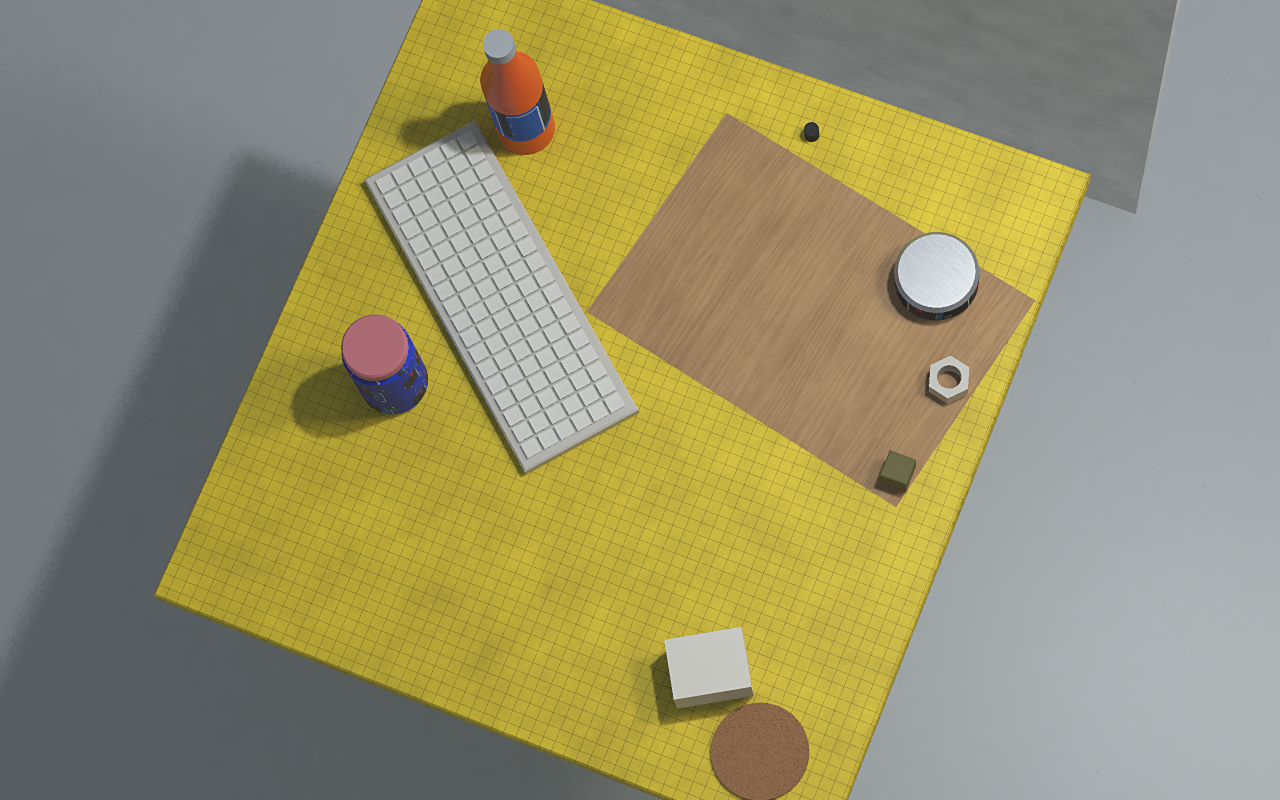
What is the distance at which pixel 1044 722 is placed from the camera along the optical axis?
3.907 meters

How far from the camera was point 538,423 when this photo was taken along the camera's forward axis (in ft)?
10.545

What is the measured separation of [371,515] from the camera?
3220mm

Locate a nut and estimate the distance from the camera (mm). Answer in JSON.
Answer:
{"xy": [953, 367], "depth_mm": 3195}

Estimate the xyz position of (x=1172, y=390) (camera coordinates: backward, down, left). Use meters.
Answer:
(-4.007, -0.012, -0.665)

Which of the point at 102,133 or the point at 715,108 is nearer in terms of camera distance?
the point at 715,108

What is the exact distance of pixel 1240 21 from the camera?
413.2 centimetres

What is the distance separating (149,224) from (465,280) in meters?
1.036

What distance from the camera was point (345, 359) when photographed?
312.9 centimetres

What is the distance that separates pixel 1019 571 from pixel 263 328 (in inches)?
39.97

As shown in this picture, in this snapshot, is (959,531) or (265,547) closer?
(265,547)

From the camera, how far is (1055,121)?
12.728 ft

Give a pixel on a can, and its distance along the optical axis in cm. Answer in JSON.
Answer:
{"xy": [936, 276], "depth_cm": 320.1}

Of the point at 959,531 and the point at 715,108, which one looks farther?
the point at 959,531

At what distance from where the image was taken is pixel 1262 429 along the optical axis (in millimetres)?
3983

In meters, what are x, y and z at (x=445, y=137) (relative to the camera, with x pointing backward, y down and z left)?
(-3.309, -0.271, 0.201)

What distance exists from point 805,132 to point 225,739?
1.209 m

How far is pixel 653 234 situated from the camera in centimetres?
327.5

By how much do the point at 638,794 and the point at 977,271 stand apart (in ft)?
3.302
